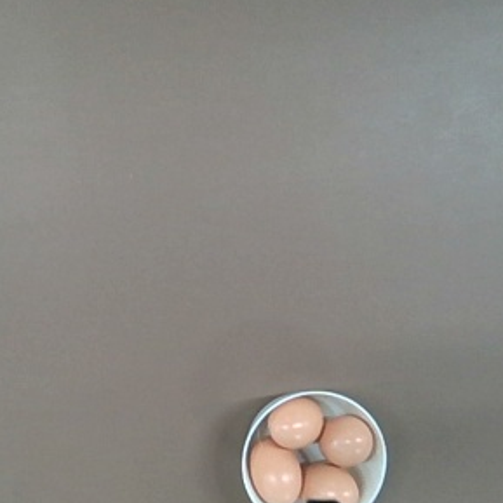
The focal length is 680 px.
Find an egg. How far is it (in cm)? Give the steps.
Position in the image: (275, 467)
Endpoints: (249, 472), (300, 472)
Span in pixels = 300 - 249 = 51 px
Physical span ~ 4.0 cm
Depth = focal length * physical span / span in pixels = 680 * 4.0 / 51 = 53.3 cm
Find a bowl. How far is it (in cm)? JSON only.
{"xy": [368, 474], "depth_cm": 55.1}
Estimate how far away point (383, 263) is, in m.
0.579
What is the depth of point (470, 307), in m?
0.583
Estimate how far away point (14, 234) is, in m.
0.567
